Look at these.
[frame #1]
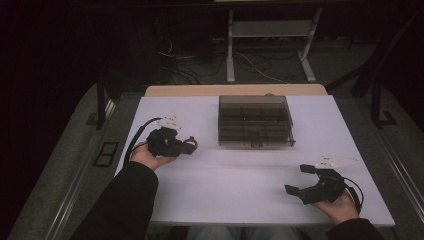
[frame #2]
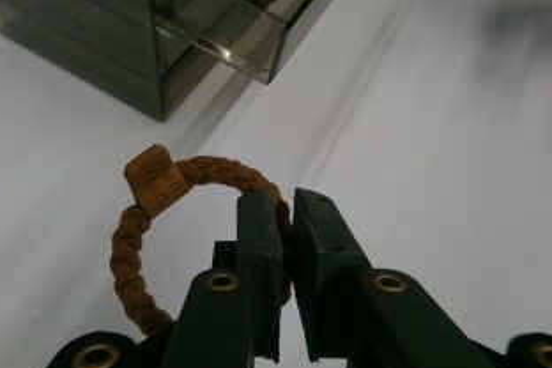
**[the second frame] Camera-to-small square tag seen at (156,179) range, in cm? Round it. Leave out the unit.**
9

